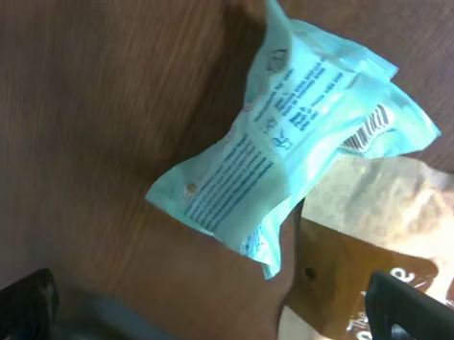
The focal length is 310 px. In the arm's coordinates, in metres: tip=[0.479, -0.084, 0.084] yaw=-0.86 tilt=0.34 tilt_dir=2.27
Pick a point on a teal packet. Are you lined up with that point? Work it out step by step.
Teal packet: pixel (321, 90)
Going straight down, the gripper lands at: (243, 220)
Error right in the picture ≈ 0.023 m
Error up in the picture ≈ 0.053 m
Picture right, in the arm's axes = (cos(yaw), sin(yaw)) = (cos(-0.86), sin(-0.86)) = (0.652, -0.758)
Picture up, in the arm's axes = (-sin(yaw), cos(yaw)) = (0.758, 0.652)
Move = error right × picture right + error up × picture up = 0.023 × (0.652, -0.758) + 0.053 × (0.758, 0.652) = (0.055, 0.017) m
Goal = tip + move = (0.479, -0.084) + (0.055, 0.017) = (0.534, -0.067) m
Distance to move = √(0.055² + 0.017²) = 0.058 m
Lined up (within 0.02 m)? 0.058 ≥ 0.02, so no
